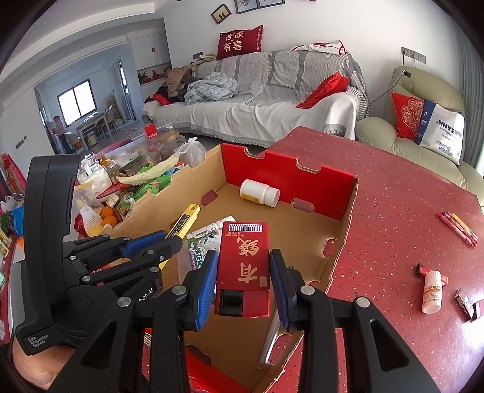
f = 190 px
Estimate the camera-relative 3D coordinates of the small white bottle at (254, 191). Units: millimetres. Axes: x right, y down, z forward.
(18, -25, 309)
